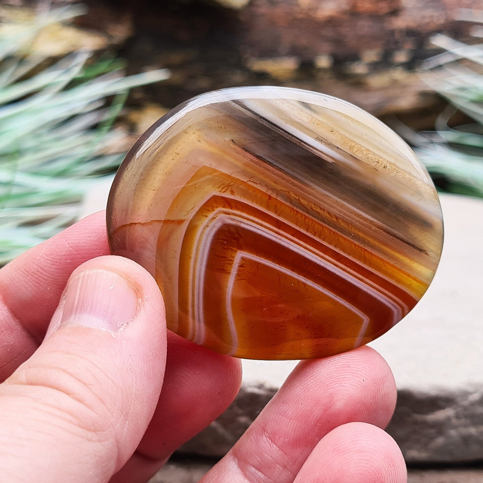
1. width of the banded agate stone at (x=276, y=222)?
Approximately 6 cm.
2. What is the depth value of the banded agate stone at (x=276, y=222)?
Approximately 13 cm.
